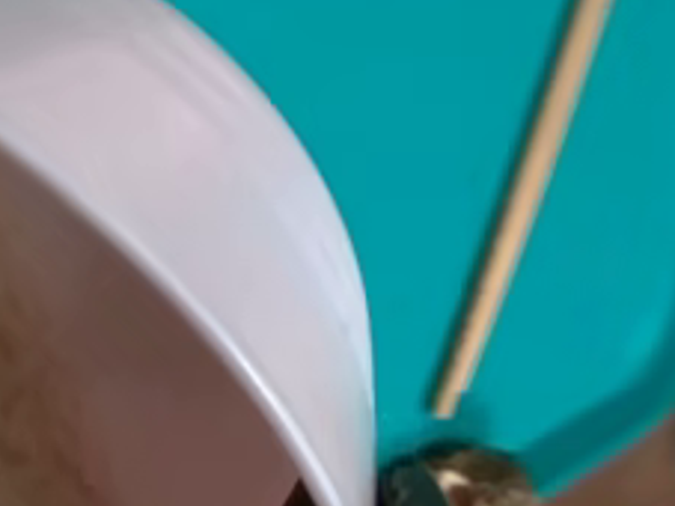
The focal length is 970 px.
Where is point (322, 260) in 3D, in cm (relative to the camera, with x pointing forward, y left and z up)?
(9.7, 0.1, -0.1)

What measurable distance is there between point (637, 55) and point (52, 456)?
0.267 m

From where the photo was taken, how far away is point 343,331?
94mm

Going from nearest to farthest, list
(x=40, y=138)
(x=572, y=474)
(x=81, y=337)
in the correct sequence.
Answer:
(x=40, y=138) → (x=81, y=337) → (x=572, y=474)

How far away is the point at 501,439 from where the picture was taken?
1.180 feet

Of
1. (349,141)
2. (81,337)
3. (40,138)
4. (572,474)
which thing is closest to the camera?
(40,138)

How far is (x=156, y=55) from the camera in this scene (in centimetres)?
9.0

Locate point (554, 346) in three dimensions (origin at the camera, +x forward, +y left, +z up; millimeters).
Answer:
(365, -82, -35)

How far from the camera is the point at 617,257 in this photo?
14.79 inches

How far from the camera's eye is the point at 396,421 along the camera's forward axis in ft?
1.025

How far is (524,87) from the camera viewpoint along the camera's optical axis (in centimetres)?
30.0

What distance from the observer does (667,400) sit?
43.5 centimetres

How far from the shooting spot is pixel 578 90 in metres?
0.320

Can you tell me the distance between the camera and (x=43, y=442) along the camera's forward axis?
13.9 centimetres

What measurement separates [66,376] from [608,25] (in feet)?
0.798

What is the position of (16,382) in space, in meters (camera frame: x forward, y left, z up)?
(0.137, 0.044, -0.018)

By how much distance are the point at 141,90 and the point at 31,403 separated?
0.226 ft

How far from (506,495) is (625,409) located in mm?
116

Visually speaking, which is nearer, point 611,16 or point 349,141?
point 349,141

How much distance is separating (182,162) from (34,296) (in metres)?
0.058

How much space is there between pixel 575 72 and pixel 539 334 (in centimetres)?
9.8

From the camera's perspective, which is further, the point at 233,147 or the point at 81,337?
the point at 81,337

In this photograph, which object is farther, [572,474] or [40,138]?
[572,474]
